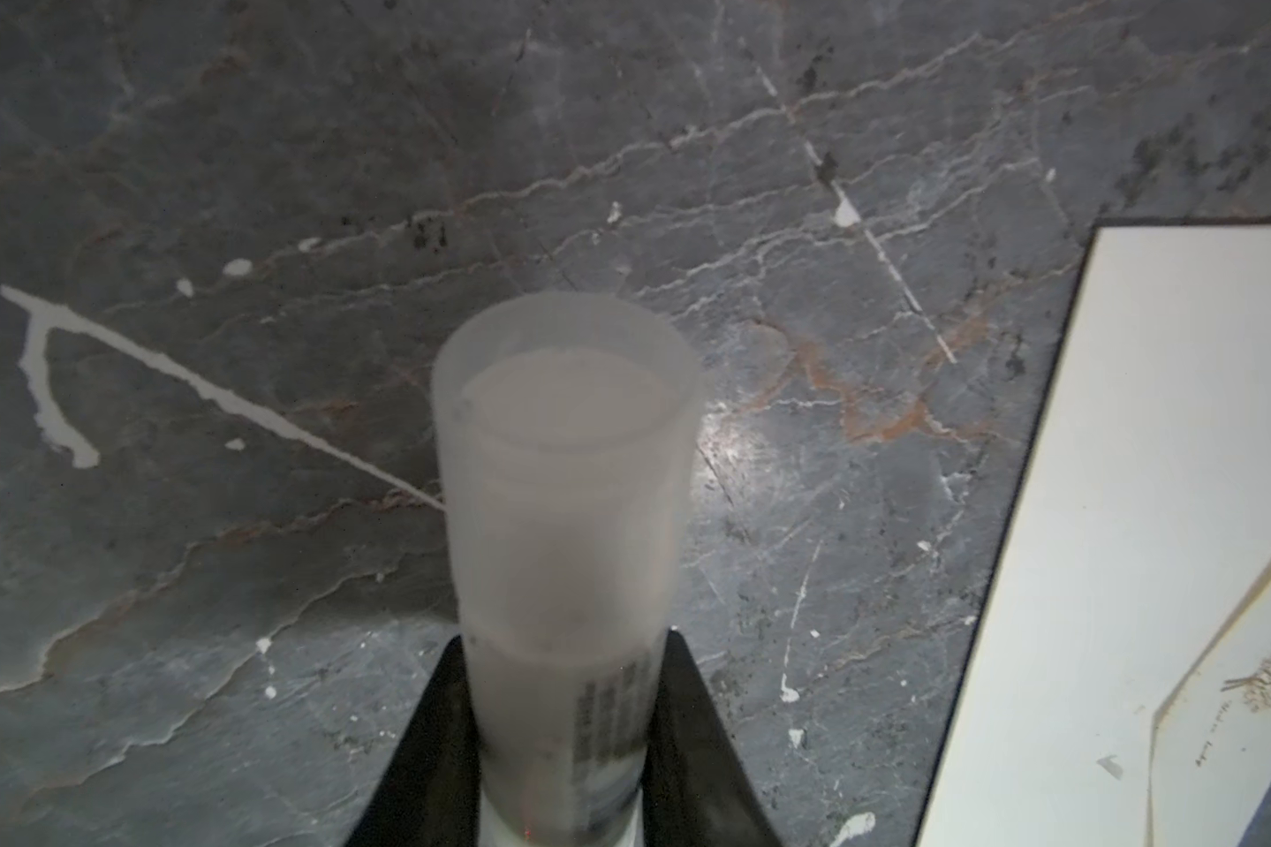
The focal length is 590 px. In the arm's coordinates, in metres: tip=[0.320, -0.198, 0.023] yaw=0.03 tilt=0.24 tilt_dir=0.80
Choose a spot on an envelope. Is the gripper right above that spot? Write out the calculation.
Envelope: pixel (1216, 493)
Spot straight below the gripper: (560, 677)
Error right in the image ≈ 0.145 m
Error up in the image ≈ 0.010 m
Image right, in the arm's axes = (cos(yaw), sin(yaw)) = (cos(0.03), sin(0.03)) = (1.000, 0.030)
Image up, in the arm's axes = (-sin(yaw), cos(yaw)) = (-0.030, 1.000)
Move = error right × image right + error up × image up = 0.145 × (1.000, 0.030) + 0.010 × (-0.030, 1.000) = (0.145, 0.014) m
New position = tip + move = (0.320, -0.198) + (0.145, 0.014) = (0.465, -0.184) m
Distance to move = √(0.145² + 0.014²) = 0.146 m
Lined up (within 0.02 m)? 0.146 ≥ 0.02, so no
